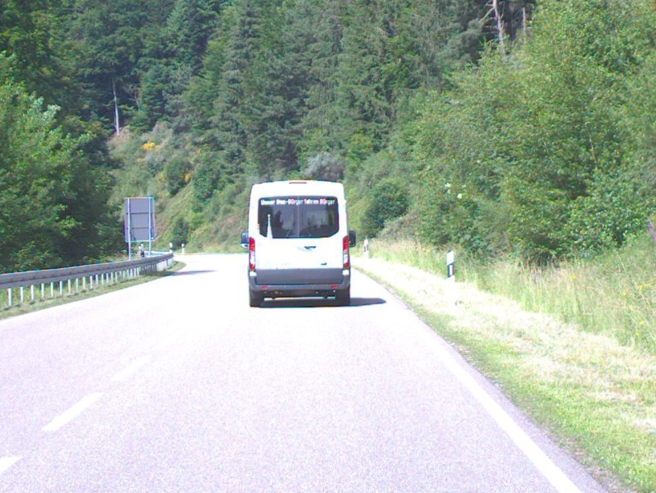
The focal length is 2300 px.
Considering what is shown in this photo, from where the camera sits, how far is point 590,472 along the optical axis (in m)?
14.7

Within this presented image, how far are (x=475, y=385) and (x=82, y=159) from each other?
5493 cm

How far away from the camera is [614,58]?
2155 inches

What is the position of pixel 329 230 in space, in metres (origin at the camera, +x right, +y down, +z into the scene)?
(0.02, -0.30, 43.92)

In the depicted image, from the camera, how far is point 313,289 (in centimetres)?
4387

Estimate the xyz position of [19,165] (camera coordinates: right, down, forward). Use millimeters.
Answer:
(-9486, -2470, 70600)

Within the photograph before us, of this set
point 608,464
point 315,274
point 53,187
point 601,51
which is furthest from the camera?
point 53,187

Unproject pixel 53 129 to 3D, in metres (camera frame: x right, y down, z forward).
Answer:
(-9.14, -3.85, 76.44)

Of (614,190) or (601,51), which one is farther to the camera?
(601,51)

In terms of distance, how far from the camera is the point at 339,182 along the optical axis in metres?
44.0

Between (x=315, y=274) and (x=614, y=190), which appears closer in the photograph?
(x=315, y=274)

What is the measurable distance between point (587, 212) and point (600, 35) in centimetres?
631

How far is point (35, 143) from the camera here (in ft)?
230

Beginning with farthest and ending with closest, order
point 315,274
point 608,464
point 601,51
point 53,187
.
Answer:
1. point 53,187
2. point 601,51
3. point 315,274
4. point 608,464

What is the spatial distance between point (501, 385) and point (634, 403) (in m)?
2.33

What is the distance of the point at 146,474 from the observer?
14.6 metres

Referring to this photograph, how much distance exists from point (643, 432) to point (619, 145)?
32039 millimetres

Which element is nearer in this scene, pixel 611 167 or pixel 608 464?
pixel 608 464

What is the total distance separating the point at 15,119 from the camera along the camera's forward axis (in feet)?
228

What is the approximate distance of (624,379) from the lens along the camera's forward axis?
75.5ft

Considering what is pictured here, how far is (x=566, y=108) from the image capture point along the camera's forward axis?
4907 centimetres

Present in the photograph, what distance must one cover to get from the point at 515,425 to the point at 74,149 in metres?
59.3

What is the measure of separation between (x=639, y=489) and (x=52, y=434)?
527cm
